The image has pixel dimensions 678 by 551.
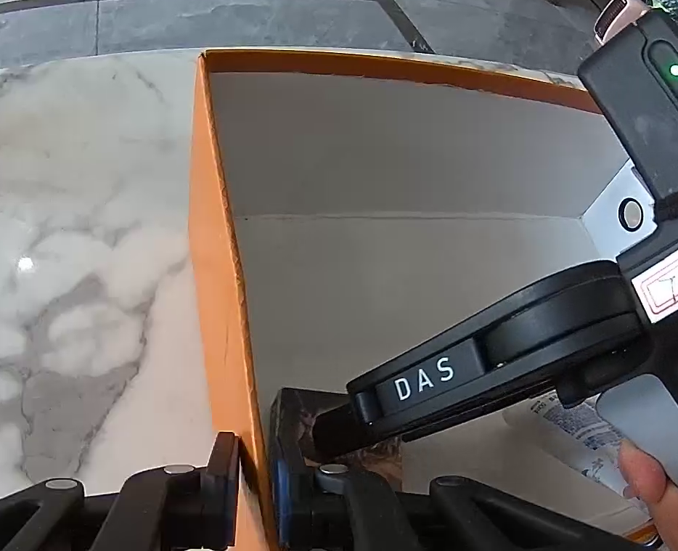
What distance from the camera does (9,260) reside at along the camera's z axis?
252 millimetres

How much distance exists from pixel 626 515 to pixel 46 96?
46.4 cm

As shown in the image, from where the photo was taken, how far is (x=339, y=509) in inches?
3.84

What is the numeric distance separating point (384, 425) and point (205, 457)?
113 mm

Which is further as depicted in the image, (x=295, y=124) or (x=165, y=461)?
(x=295, y=124)

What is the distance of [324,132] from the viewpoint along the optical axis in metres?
0.26

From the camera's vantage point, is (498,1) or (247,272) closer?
(247,272)

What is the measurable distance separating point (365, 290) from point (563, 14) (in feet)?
6.29

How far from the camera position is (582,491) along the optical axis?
26.6 cm

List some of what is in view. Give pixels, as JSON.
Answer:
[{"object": "printed paper packet", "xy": [575, 425]}, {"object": "orange-rimmed box", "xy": [219, 268]}]

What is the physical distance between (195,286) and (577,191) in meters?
0.26

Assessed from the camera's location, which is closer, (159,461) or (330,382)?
(159,461)

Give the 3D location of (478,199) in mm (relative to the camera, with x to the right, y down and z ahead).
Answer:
(90, -49, 338)

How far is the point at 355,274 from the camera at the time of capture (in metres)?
0.30

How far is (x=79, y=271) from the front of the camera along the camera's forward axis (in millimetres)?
260

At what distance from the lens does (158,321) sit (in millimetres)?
257

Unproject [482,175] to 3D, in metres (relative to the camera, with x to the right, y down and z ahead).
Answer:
(0.088, -0.061, 0.318)

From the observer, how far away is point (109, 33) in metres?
1.02
